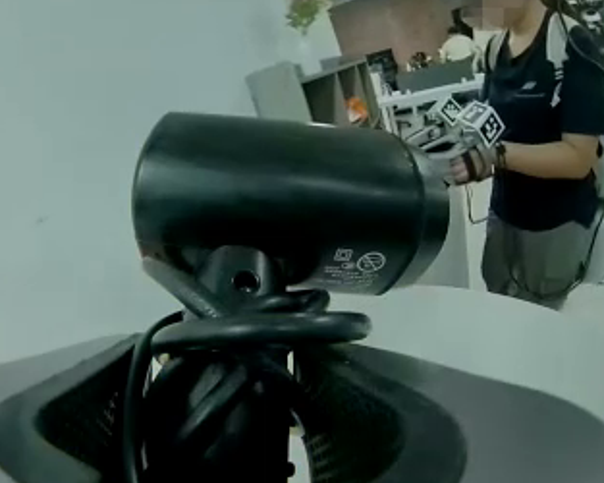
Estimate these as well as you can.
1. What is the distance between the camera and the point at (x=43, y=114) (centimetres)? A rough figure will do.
25 centimetres
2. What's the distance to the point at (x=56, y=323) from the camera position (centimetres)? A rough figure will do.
29 centimetres
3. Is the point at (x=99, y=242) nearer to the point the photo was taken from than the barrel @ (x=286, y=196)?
No
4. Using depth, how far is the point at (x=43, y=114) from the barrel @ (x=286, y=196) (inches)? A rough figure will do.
15 inches
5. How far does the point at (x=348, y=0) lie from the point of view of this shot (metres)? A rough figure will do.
4.20 metres
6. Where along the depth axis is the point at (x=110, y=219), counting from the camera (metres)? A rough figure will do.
0.36 metres
